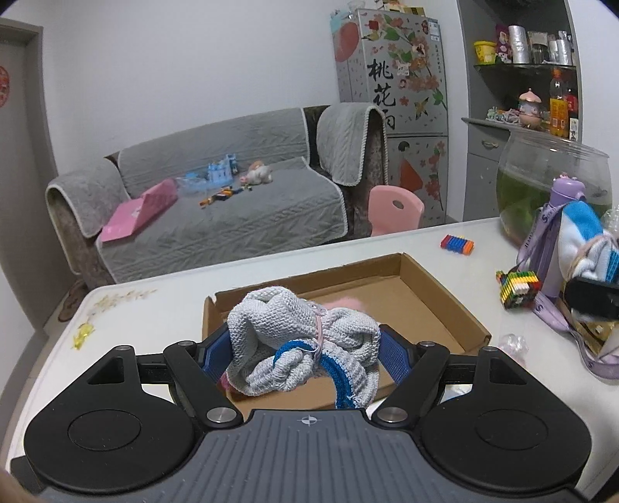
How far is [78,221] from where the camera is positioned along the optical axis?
982 millimetres

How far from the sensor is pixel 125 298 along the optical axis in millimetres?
518

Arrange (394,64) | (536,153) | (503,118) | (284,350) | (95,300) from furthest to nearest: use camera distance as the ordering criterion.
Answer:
(394,64) → (503,118) → (95,300) → (536,153) → (284,350)

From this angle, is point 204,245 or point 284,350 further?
point 204,245

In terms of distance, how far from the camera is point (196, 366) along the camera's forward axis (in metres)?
0.08

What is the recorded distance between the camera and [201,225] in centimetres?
113.2

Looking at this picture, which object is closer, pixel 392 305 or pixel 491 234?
pixel 392 305

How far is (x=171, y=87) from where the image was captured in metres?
1.36

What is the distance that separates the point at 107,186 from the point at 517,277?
169.5 cm

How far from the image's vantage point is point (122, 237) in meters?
1.07

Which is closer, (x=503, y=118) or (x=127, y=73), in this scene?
(x=503, y=118)

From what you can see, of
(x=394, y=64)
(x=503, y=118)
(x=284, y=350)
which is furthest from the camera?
(x=394, y=64)

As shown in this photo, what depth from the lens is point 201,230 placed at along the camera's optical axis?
113.5cm

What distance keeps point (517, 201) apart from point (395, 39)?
1135 millimetres

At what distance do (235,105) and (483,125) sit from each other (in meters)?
1.37

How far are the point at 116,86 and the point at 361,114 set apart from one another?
59.28 inches

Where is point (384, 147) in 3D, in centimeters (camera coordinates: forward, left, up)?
(114.9, -32.8, 50.5)

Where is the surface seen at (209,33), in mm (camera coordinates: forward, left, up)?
(1243, 590, 1383)

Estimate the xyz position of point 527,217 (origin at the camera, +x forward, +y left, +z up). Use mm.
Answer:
(456, -442, 95)

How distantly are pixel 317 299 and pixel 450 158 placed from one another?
1399mm

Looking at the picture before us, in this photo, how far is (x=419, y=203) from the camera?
0.81 metres

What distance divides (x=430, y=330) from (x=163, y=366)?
0.35m

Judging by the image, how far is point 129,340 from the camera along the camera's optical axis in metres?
0.41
